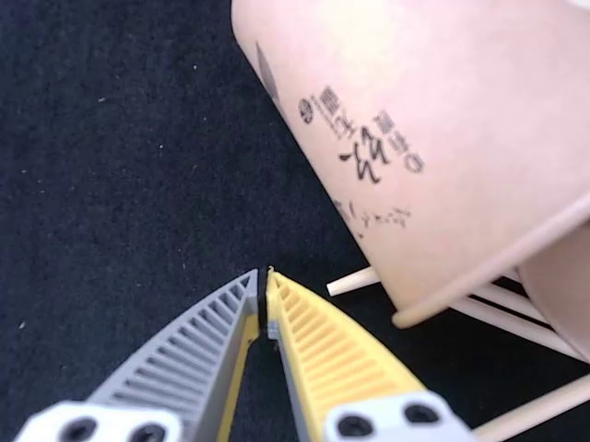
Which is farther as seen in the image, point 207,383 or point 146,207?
point 146,207

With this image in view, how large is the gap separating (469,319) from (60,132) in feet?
0.463

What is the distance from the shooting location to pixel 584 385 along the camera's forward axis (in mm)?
124

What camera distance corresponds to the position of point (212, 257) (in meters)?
0.130

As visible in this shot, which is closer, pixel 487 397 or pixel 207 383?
pixel 207 383

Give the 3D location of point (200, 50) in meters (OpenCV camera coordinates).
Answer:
(-0.027, -0.053, 0.135)

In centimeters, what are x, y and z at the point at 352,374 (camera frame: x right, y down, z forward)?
(1.3, 3.1, 8.2)

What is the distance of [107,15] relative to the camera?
135 millimetres

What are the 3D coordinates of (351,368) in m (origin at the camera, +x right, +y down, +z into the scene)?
(0.013, 0.031, 0.084)

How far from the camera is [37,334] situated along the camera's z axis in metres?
0.128

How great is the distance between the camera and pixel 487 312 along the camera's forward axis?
0.130 metres

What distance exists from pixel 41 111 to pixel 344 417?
12.6 centimetres

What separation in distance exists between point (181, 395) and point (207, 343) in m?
0.015

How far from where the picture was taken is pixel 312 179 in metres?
0.132

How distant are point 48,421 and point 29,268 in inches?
2.97

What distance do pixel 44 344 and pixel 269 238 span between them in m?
0.075

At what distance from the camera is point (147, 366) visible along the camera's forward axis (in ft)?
0.276

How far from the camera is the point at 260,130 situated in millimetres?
133

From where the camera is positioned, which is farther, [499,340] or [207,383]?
[499,340]

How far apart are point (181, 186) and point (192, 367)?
64 millimetres

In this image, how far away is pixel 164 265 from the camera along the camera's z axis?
0.130 metres
